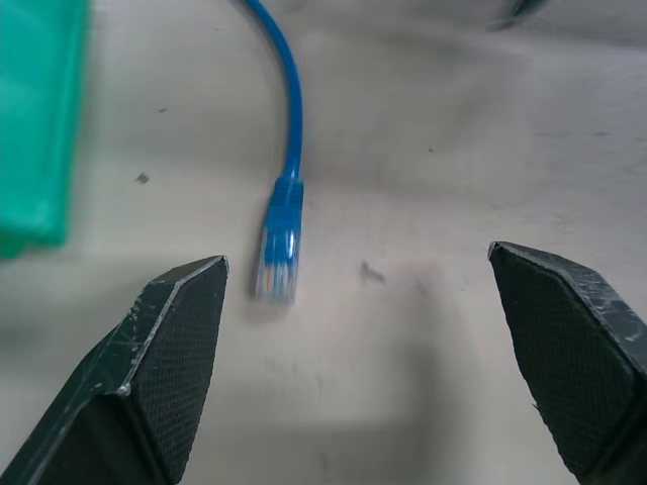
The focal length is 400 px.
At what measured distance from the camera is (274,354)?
10.6cm

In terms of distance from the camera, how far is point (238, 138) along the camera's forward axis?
0.137m

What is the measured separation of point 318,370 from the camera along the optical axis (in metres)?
0.105

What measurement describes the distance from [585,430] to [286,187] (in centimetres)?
9.6

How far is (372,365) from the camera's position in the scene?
10.6cm

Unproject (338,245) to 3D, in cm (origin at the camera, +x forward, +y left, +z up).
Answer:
(12.1, -0.4, 0.0)

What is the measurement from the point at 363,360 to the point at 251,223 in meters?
0.052

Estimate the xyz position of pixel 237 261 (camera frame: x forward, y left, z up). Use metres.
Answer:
(0.117, 0.025, -0.005)

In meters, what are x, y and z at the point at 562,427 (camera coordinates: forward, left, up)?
(0.072, -0.044, -0.034)

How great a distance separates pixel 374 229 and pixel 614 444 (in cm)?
7.8

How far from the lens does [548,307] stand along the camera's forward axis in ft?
0.247

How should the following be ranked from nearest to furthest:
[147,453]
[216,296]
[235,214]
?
[147,453], [216,296], [235,214]

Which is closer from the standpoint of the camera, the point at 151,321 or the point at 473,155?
the point at 151,321

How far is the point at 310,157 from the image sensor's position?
0.442 feet

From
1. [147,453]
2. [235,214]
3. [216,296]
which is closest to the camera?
[147,453]

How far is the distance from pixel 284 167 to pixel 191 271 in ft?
0.198

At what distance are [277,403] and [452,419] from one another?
0.146ft

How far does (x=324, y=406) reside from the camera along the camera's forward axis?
0.332 ft

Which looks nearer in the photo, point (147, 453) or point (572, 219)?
point (147, 453)

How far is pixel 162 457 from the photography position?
0.063m

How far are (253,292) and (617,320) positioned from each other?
83 mm

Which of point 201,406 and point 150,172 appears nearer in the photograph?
point 201,406

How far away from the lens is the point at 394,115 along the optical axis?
0.144 meters
